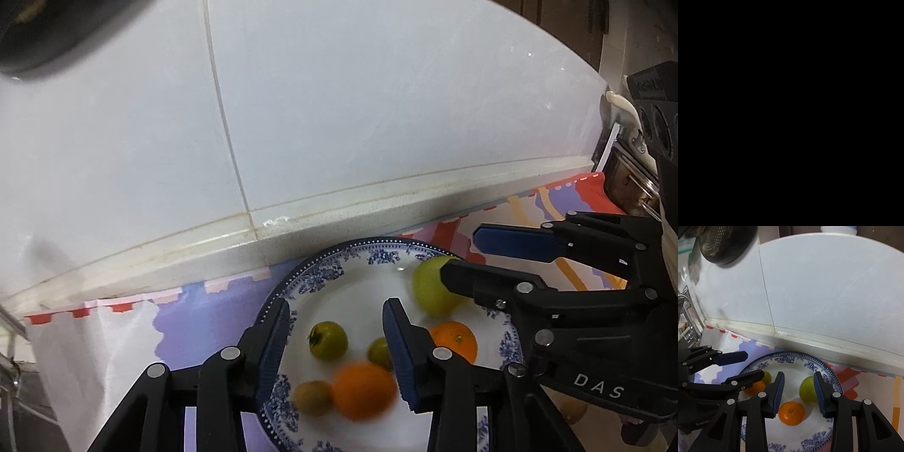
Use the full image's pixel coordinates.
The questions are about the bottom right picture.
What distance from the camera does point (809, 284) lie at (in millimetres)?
150

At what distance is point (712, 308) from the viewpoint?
0.34 m

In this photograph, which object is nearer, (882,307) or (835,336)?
(882,307)

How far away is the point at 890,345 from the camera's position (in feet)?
0.45

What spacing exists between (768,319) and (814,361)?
13.9 centimetres

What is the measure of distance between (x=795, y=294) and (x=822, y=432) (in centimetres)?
23.0

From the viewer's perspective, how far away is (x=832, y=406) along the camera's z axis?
0.198 ft

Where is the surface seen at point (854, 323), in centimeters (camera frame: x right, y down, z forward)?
(10.6, -2.7, 15.5)

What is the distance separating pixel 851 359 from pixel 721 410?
21.7 cm

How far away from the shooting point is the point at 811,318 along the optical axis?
0.19m

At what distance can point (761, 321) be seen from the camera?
259 mm

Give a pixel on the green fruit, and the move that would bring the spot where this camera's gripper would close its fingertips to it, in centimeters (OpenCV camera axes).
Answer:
[808,390], offset (1.4, 3.2, 1.8)

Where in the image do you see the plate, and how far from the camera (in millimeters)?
[834, 380], 176 millimeters

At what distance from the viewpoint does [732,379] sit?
0.321ft

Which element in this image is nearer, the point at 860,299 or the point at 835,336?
the point at 860,299

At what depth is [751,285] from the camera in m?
0.20

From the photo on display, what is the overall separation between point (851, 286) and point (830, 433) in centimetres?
22.1

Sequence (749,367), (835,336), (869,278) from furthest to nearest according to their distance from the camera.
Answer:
(749,367), (835,336), (869,278)

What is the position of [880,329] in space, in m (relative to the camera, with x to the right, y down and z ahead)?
(0.149, -0.019, 0.134)
